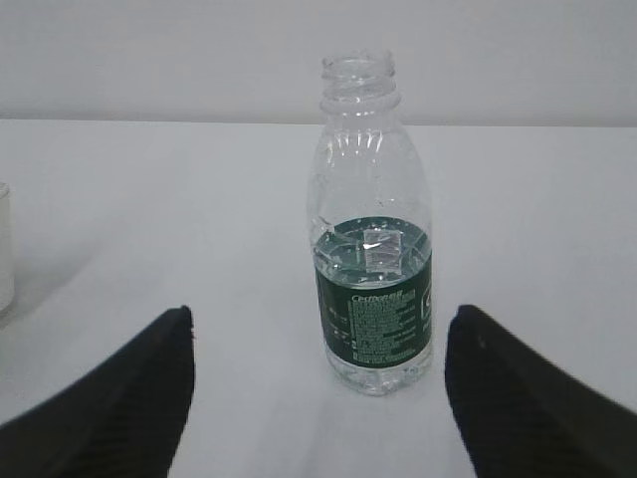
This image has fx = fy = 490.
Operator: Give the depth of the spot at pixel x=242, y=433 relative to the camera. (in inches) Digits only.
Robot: 10.0
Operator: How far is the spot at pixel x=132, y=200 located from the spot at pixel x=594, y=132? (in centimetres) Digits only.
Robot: 44.9
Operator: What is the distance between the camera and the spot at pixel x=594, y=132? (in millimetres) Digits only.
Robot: 481
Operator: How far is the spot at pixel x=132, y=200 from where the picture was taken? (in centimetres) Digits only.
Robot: 45.9
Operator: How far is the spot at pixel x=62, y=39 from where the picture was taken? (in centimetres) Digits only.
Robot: 60.0
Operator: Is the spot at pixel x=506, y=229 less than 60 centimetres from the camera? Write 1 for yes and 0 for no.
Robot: 1
